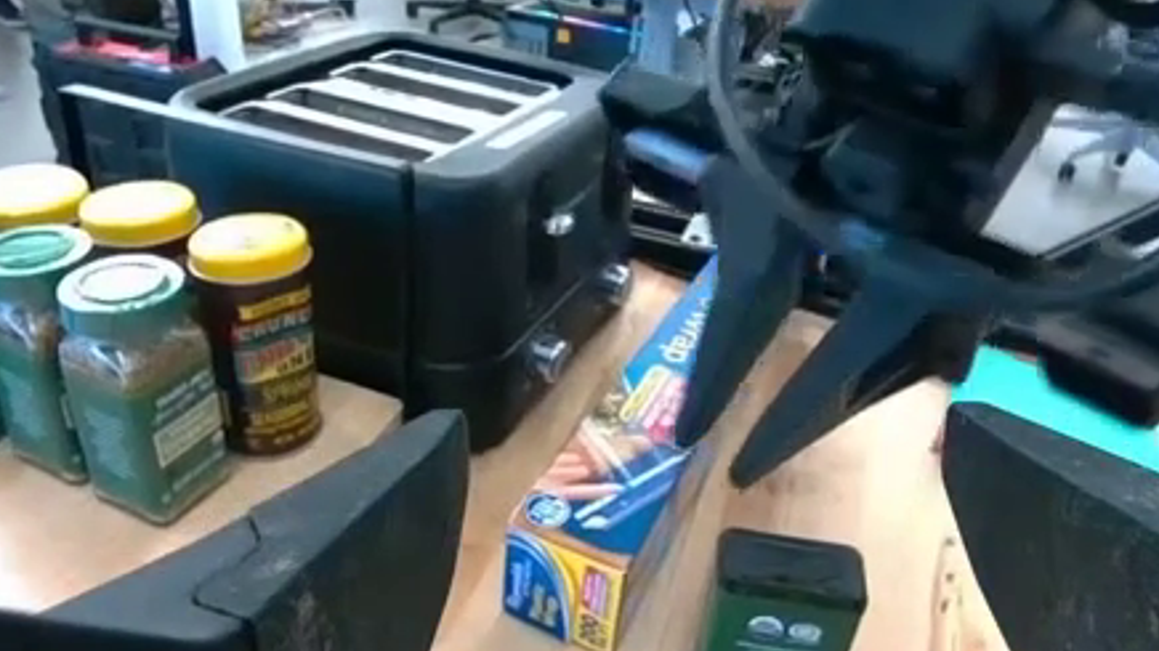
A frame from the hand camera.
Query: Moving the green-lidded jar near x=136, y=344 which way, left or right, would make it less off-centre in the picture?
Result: right
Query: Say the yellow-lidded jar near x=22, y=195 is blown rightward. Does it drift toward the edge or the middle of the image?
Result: the middle
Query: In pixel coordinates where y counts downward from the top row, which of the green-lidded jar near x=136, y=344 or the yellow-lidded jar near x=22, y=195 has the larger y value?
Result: the green-lidded jar
